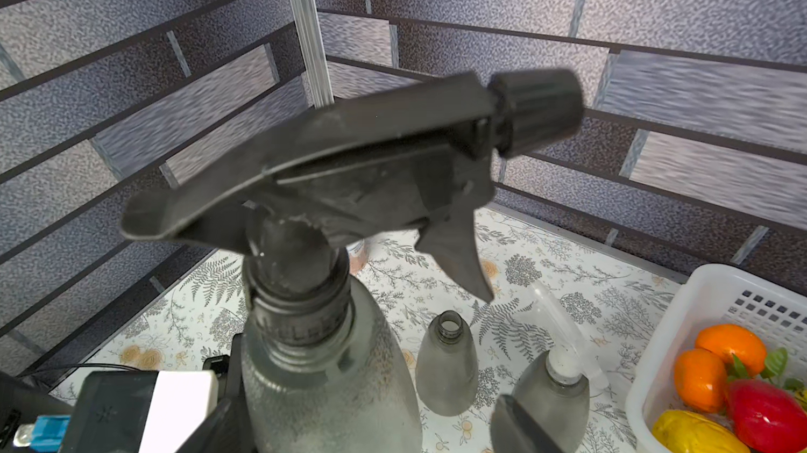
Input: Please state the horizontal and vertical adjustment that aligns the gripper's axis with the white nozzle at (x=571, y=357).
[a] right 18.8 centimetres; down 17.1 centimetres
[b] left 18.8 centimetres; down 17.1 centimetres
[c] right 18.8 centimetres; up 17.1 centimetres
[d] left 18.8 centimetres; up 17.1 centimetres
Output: [a]
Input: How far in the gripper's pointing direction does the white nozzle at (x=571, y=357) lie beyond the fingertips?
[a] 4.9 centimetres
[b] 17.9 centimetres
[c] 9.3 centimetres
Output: [b]
